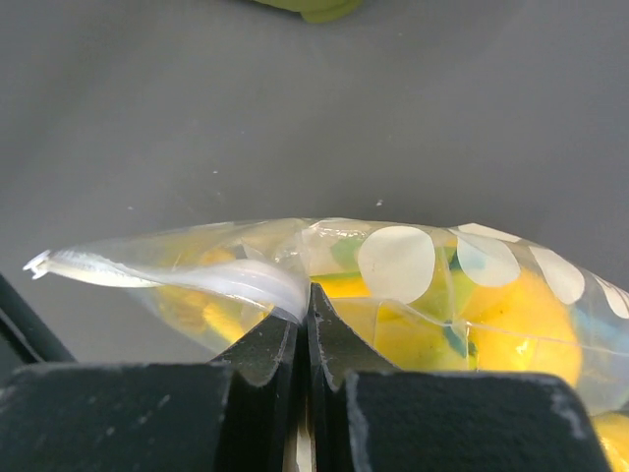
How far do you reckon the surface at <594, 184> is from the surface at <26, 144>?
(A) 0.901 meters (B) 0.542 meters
(B) 0.542 meters
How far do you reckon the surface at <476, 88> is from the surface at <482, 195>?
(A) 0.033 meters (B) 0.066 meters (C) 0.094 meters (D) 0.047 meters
(C) 0.094 meters
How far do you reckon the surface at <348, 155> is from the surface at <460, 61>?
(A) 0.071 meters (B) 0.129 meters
(B) 0.129 meters
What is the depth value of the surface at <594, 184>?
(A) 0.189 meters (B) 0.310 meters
(B) 0.310 meters
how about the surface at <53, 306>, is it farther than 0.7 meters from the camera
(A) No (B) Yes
(A) No
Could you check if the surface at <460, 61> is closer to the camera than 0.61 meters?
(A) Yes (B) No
(A) Yes
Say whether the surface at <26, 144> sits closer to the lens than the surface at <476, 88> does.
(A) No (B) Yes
(A) No
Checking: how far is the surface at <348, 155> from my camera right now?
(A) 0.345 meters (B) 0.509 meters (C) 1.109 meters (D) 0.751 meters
(A) 0.345 meters
